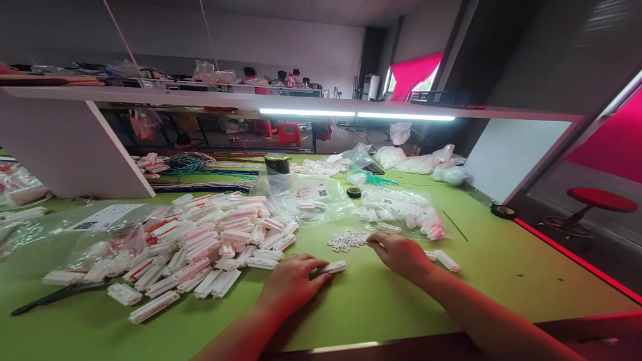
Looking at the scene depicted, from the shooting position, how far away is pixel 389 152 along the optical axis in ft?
3.049

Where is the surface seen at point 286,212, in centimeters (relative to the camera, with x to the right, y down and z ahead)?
(-8.2, 10.4, 50.9)

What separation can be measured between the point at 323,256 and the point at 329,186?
0.276 metres

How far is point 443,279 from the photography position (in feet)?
0.942

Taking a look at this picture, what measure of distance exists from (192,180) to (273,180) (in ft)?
1.153

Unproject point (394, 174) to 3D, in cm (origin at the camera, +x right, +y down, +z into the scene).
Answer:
(31.1, -3.6, 84.0)

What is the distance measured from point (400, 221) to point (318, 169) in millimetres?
402

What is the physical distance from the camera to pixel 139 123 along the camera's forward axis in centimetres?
213.7

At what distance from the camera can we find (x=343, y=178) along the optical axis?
2.484ft

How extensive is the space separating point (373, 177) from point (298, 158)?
15.67 inches

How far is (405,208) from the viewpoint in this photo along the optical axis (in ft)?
1.702

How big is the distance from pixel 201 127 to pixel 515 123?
11.524 ft

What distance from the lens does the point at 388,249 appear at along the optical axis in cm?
34.2

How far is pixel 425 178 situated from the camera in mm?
814

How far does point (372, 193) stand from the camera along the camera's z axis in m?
0.606

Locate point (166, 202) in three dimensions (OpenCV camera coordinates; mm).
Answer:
(-429, 85, 614)

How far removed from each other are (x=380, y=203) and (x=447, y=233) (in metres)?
0.191

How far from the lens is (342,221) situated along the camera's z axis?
0.510 metres
